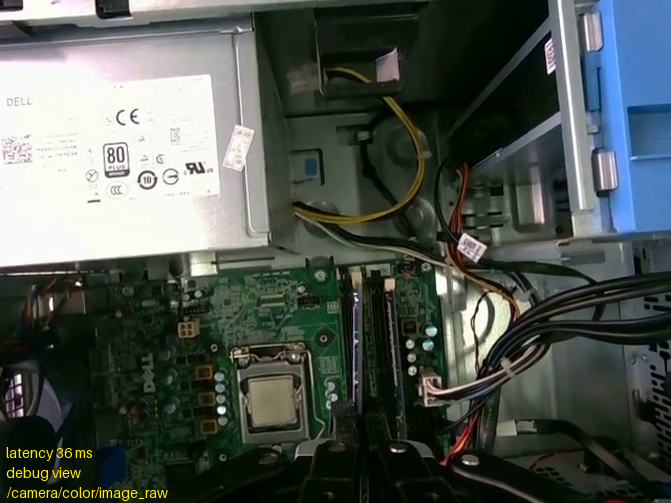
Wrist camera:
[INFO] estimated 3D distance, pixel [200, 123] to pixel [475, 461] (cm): 13.3
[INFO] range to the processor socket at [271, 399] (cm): 27.7
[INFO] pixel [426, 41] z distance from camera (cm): 17.9
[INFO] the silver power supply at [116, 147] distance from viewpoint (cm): 14.4
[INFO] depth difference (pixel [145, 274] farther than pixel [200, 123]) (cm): 14.2
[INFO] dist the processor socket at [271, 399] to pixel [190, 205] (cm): 17.5
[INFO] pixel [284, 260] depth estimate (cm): 29.1
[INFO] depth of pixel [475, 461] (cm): 10.1
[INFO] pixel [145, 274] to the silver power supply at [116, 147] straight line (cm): 16.0
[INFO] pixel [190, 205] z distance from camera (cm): 14.4
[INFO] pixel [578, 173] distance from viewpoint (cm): 14.0
